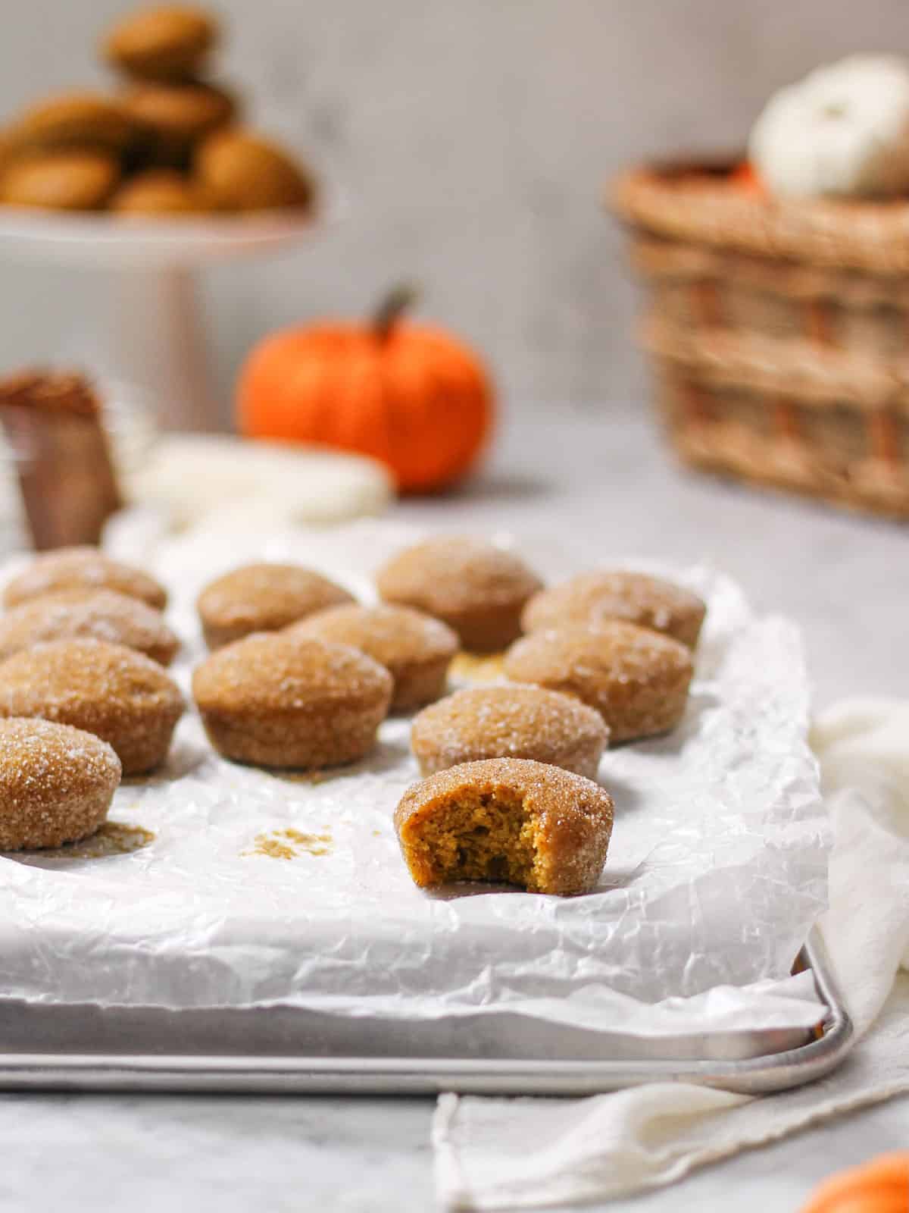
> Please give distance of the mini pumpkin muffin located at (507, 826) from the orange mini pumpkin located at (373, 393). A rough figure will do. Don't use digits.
five hundred fourteen millimetres
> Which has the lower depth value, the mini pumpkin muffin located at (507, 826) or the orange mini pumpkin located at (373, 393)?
the mini pumpkin muffin
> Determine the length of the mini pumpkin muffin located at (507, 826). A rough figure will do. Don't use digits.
forty-two millimetres
